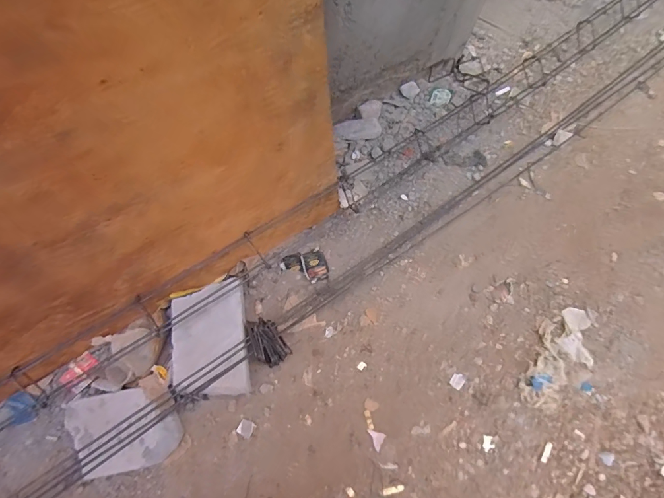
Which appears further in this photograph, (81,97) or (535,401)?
(535,401)

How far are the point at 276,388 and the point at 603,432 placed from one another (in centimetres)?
92.5

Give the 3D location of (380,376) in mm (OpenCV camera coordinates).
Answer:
(142, 371, 1095)

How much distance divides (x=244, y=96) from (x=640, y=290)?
1311 millimetres

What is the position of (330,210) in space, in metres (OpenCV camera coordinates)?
(-0.005, -0.125, 1.214)

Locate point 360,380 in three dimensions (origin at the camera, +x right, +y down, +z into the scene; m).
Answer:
(0.083, 0.380, 1.087)

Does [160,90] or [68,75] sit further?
[160,90]

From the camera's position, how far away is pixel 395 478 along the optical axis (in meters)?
0.994

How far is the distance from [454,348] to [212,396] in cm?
71.2

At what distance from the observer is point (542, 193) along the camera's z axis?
4.247 ft

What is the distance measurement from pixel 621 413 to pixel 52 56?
4.988 ft

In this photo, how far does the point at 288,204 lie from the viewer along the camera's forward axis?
109.1 cm

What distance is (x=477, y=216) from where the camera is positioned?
1258 millimetres

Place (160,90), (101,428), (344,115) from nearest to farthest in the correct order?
(160,90) → (101,428) → (344,115)

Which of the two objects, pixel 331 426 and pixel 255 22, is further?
pixel 331 426

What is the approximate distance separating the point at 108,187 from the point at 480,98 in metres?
1.247

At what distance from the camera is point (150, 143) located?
27.92 inches

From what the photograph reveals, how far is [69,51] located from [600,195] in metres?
1.528

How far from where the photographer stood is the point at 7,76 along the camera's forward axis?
509mm

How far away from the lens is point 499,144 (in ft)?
4.395

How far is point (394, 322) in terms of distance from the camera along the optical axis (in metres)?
1.149

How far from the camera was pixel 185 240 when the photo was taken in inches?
37.36

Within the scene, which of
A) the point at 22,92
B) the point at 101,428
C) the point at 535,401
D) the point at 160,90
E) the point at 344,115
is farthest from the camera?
the point at 344,115
